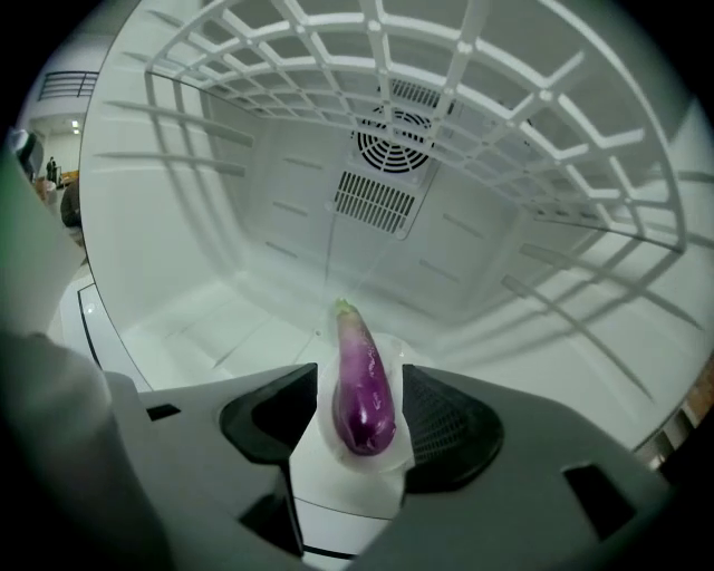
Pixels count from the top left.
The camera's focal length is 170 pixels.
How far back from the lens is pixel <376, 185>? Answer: 163 millimetres
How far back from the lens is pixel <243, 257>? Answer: 229 millimetres
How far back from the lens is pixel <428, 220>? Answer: 166 millimetres
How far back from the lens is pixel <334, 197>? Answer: 179 millimetres
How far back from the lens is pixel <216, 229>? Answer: 175 millimetres
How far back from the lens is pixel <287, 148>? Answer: 163 millimetres
